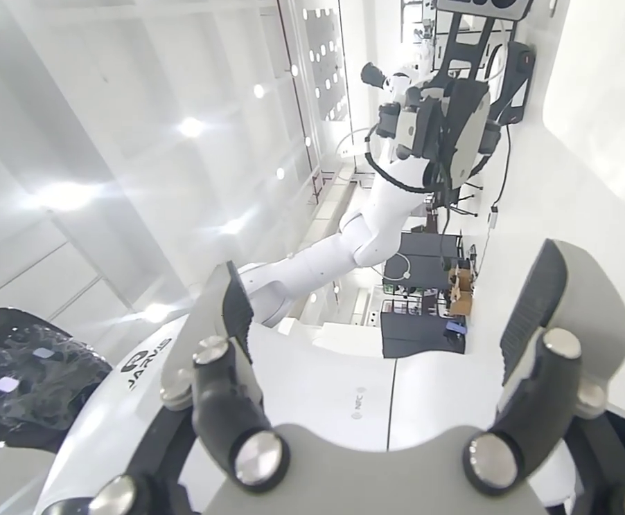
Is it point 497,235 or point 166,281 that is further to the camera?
point 166,281

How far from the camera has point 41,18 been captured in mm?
3885

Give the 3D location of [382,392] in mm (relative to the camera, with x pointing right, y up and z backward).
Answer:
(93, -171, -390)

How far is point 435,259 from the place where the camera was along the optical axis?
4748 mm

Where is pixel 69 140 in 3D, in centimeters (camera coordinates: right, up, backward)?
(-284.5, 146.1, -446.4)

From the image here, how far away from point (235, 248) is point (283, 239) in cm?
117.2

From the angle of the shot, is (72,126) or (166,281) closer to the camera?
(72,126)

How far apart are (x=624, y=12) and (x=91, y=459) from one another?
79.8 cm

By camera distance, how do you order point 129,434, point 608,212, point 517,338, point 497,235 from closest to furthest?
point 517,338
point 129,434
point 608,212
point 497,235

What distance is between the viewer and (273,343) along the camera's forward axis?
47.6 centimetres

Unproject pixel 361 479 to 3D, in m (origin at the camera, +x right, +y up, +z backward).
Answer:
(0.009, -0.039, -0.056)

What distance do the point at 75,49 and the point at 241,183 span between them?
270.7 centimetres

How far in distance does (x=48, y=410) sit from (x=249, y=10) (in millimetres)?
7098

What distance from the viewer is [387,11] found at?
224.78 inches

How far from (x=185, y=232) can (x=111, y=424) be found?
544.6 centimetres

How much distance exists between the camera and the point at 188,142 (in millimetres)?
5359

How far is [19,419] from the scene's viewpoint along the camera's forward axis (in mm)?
546

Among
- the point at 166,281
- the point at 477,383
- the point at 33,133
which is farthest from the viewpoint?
the point at 166,281

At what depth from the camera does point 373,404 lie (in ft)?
1.246

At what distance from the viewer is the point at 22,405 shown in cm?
54.8

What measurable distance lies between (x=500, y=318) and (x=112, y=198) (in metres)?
5.178

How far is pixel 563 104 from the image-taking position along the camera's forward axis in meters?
0.429

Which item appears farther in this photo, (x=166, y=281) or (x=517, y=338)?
(x=166, y=281)
